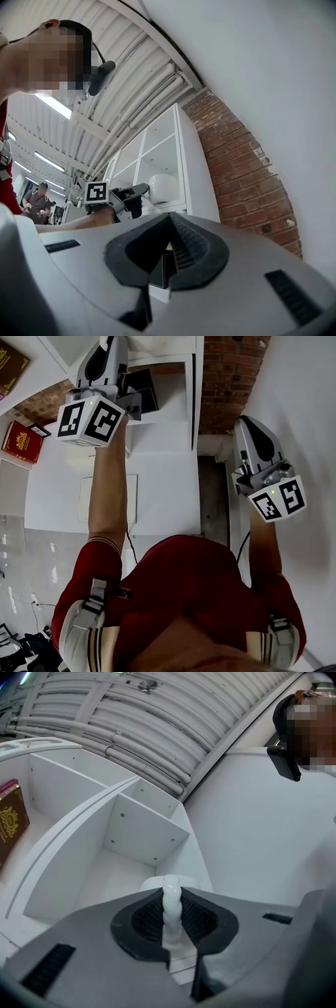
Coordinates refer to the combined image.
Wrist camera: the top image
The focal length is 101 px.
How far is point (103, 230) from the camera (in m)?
0.063
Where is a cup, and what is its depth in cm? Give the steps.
Location: (163, 189)
Edge pixels: (162, 173), (164, 202)
Size in the image = √((164 − 162)² + (202 − 173)²) = 29 px
True size ≈ 9.5 cm
Distance from the camera = focal length × true size / size in the image = 101 × 9.5 / 29 = 33.1 cm
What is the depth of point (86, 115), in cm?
161.5
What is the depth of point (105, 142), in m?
1.727
